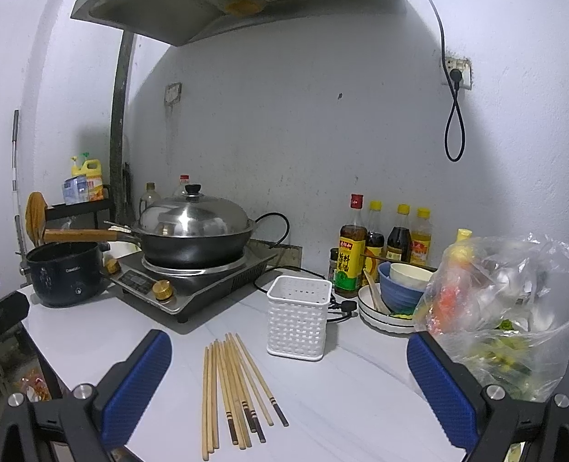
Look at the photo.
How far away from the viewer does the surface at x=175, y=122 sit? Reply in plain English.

Along the camera's viewing axis, the surface at x=175, y=122 is 102.1 centimeters out.

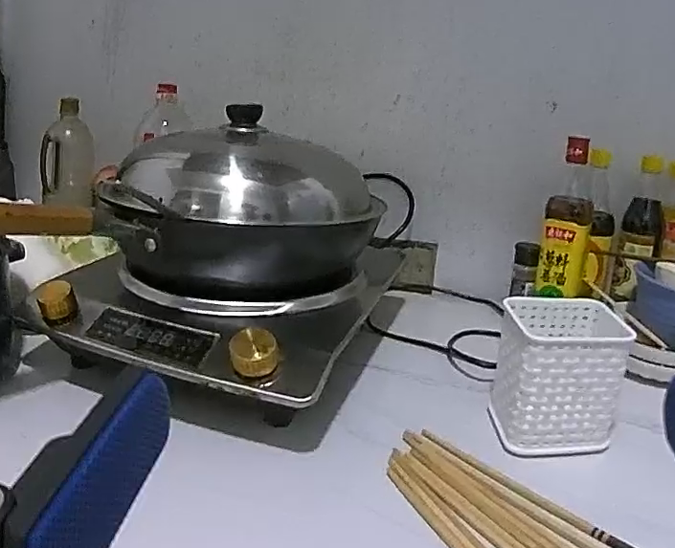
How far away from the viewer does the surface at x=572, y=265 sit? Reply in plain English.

Along the camera's viewing axis, the surface at x=572, y=265 is 70.8 centimeters out.

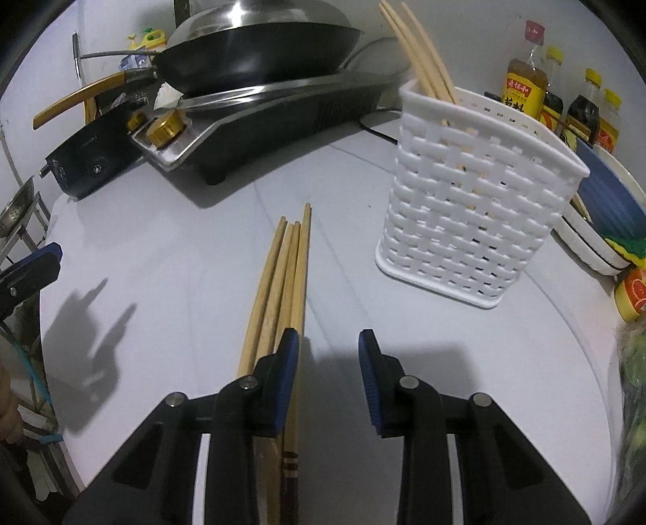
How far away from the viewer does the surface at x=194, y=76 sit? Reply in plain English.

Along the camera's viewing axis, the surface at x=194, y=76 is 19.8 centimeters out.

